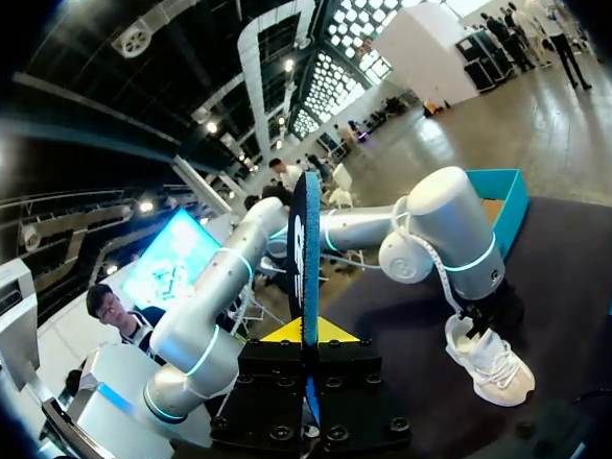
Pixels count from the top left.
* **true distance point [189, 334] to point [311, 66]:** 28.0 ft
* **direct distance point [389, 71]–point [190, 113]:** 20.2 ft
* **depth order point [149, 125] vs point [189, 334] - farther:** point [149, 125]
